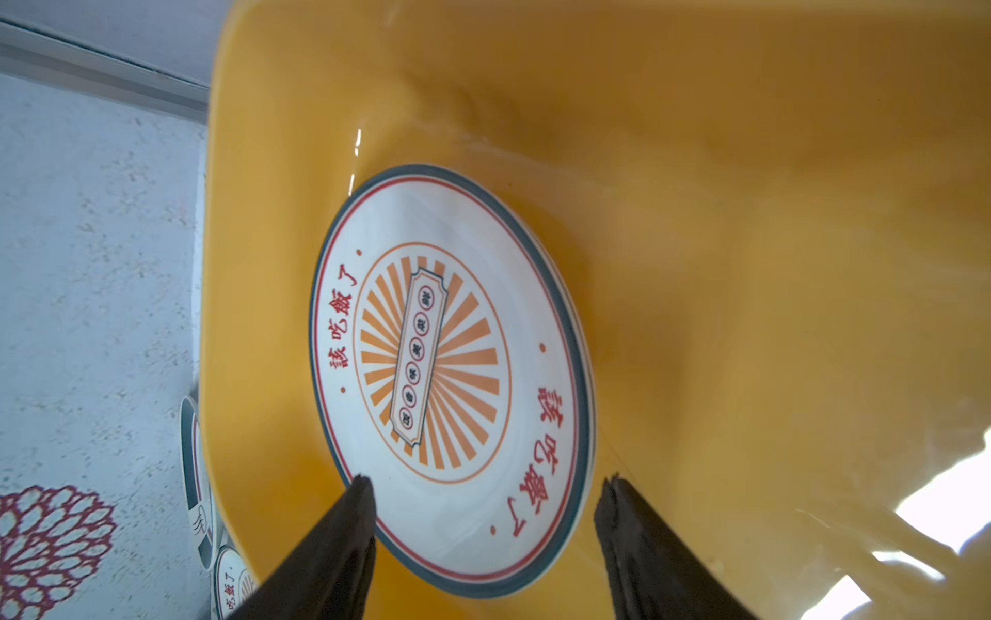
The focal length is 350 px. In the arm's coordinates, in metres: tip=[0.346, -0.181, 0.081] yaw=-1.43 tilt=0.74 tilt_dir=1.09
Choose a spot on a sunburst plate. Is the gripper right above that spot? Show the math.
Sunburst plate: pixel (450, 365)
Where the gripper would land: (545, 449)
Offset right in the picture ≈ -0.048 m
Offset up in the picture ≈ 0.021 m
Picture right, in the arm's axes = (cos(yaw), sin(yaw)) = (cos(-1.43), sin(-1.43)) = (0.140, -0.990)
Picture up, in the arm's axes = (-sin(yaw), cos(yaw)) = (0.990, 0.140)
Move = offset right × picture right + offset up × picture up = -0.048 × (0.140, -0.990) + 0.021 × (0.990, 0.140) = (0.014, 0.050) m
Goal = tip + move = (0.346, -0.181) + (0.014, 0.050) = (0.360, -0.131) m
Length of the move = √(0.014² + 0.050²) = 0.052 m
Lined up (within 0.02 m)? 0.052 ≥ 0.02, so no
